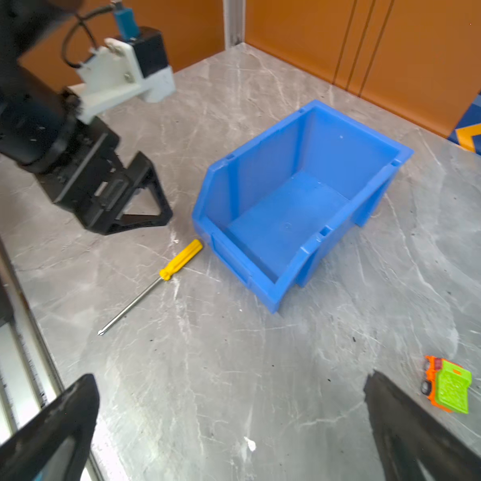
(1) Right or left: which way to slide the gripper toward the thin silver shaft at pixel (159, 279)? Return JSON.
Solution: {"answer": "left"}
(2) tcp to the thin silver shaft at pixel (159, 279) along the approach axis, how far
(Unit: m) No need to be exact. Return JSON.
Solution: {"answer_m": 0.24}
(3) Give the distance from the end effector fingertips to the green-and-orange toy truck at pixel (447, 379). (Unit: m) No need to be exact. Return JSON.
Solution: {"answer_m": 0.29}
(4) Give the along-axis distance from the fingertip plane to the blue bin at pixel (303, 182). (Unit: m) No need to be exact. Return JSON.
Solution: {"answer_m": 0.38}
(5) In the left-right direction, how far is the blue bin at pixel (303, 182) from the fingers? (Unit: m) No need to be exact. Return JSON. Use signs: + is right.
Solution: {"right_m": 0.13}
